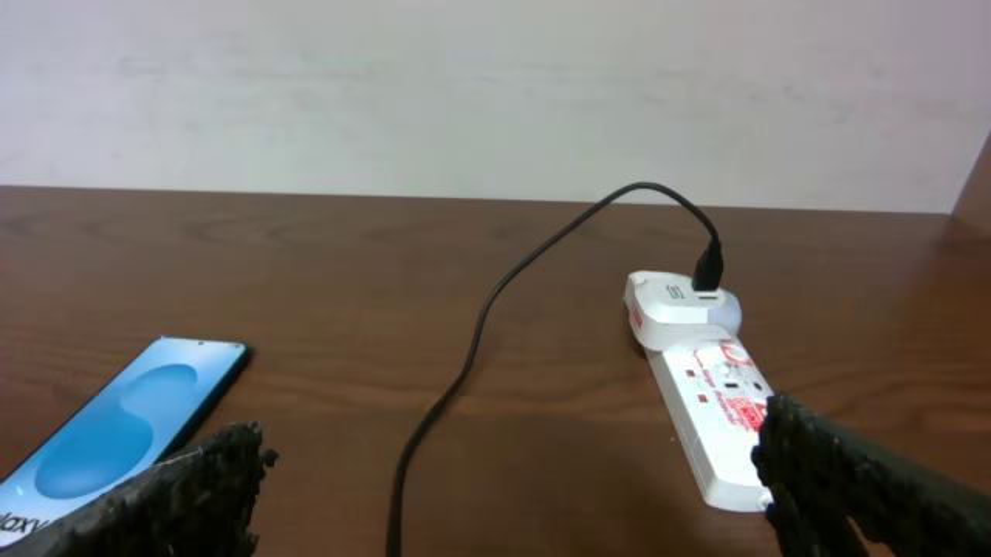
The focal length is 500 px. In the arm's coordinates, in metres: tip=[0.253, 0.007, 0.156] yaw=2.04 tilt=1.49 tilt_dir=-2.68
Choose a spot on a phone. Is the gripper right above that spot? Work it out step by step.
Phone: at (140, 420)
Where the gripper would land: below the image
Error right in the image ≈ -0.206 m
Error up in the image ≈ 0.153 m
Image right, in the arm's axes = (cos(yaw), sin(yaw)) = (cos(2.04), sin(2.04)) = (-0.452, 0.892)
Image up, in the arm's axes = (-sin(yaw), cos(yaw)) = (-0.892, -0.452)
Move = error right × image right + error up × image up = -0.206 × (-0.452, 0.892) + 0.153 × (-0.892, -0.452) = (-0.043, -0.253) m
Goal = tip + move = (0.253, 0.007) + (-0.043, -0.253) = (0.210, -0.246) m
Length of the move = √((-0.043)² + (-0.253)²) = 0.257 m
Lined up (within 0.02 m)? 0.257 ≥ 0.02, so no
